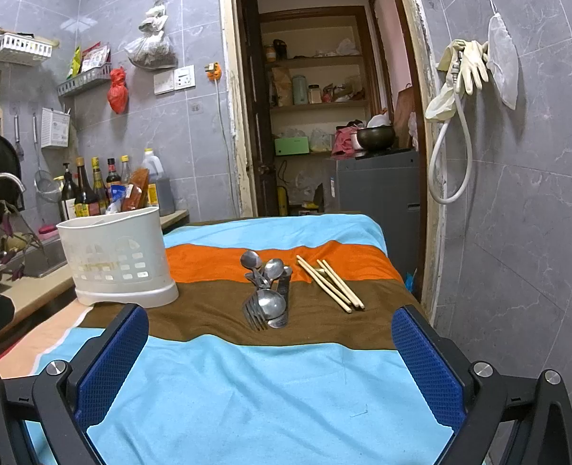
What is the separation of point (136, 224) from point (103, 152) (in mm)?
967

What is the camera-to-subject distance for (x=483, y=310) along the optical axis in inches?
32.67

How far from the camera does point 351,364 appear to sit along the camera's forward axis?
236 millimetres

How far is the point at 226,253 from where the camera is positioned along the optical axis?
555 millimetres

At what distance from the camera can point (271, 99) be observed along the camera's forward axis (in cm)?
211.9

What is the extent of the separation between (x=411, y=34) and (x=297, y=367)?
118.1cm

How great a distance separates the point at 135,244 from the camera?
349 mm

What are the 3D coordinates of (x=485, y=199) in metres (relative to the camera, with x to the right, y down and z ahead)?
(0.678, -0.104, 0.815)

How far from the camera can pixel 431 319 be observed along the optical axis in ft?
3.727

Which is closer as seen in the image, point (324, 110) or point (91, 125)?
point (91, 125)

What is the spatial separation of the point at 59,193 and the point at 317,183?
1756 mm

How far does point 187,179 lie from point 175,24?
0.644 metres

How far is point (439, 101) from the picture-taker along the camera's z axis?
80.3 centimetres

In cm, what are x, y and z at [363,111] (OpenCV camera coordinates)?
(63.6, -97.0, 215.7)

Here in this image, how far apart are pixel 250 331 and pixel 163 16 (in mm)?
1128

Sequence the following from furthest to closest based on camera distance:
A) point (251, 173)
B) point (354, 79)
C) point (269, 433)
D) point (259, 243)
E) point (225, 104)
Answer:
point (354, 79) > point (251, 173) > point (225, 104) > point (259, 243) > point (269, 433)

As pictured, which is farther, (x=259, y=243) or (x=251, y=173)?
(x=251, y=173)

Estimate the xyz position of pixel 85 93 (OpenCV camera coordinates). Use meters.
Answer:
(-0.888, -0.620, 0.965)

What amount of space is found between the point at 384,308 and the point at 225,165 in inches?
33.56

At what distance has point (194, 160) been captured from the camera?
3.362 ft

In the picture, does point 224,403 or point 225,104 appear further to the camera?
point 225,104

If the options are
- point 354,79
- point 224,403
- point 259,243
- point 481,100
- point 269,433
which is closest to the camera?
point 269,433

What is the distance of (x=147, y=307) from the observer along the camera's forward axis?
36.8 cm
